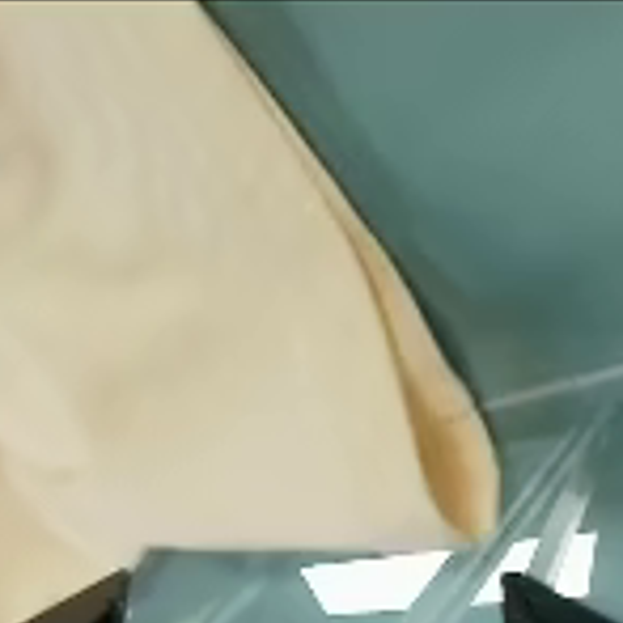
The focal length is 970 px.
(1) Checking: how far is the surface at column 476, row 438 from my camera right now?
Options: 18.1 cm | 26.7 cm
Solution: 18.1 cm
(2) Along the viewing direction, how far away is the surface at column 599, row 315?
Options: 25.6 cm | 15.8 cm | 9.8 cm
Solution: 15.8 cm
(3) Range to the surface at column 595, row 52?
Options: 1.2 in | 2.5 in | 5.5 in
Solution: 5.5 in
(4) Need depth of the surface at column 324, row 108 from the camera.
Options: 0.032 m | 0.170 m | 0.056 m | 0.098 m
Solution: 0.170 m
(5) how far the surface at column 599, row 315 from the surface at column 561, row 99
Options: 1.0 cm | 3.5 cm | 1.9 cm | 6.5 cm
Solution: 3.5 cm
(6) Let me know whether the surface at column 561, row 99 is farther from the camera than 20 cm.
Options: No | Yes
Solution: No
